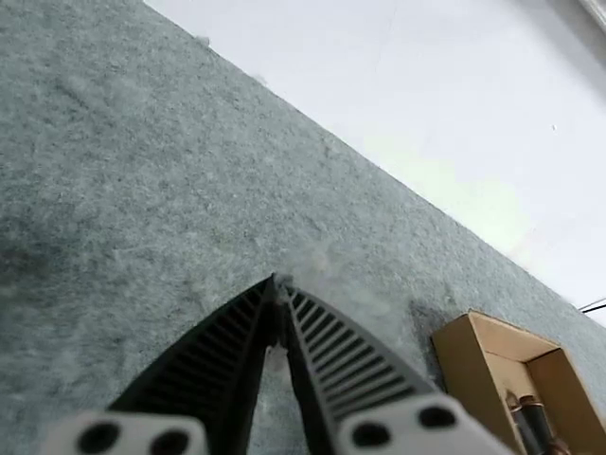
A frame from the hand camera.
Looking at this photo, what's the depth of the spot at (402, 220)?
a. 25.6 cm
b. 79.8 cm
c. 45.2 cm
c
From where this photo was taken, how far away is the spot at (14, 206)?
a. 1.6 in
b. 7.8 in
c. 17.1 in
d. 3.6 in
b
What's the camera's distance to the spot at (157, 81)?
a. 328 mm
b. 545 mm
a
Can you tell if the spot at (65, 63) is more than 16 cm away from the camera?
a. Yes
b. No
a
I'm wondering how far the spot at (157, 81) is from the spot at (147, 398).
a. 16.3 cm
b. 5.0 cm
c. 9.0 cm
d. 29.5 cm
d
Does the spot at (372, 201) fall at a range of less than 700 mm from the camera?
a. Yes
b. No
a
